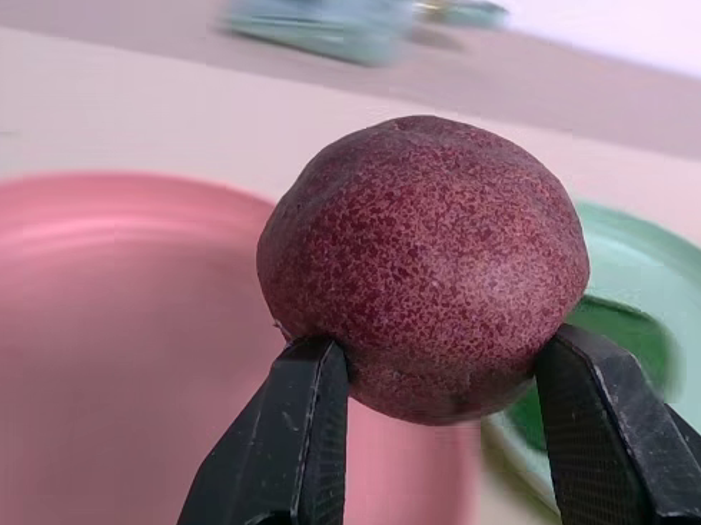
Q: Order the spot at [655, 322] and the ball located at [424, 286] by distance to the camera: which is closest?
A: the ball located at [424, 286]
Q: Let me know the depth of the spot at [199, 67]. Use cm.
A: 33.5 cm
Q: Give the 3D distance separating the spot at [655, 322] and the ball located at [424, 286]. Use cm.
A: 14.4 cm
Q: If I'm looking through this camera, how far away is the spot at [13, 253]? Use cm.
A: 19.1 cm
Q: I need to know which of the spot at [119, 222] and the spot at [469, 396] is farther from the camera.
A: the spot at [119, 222]
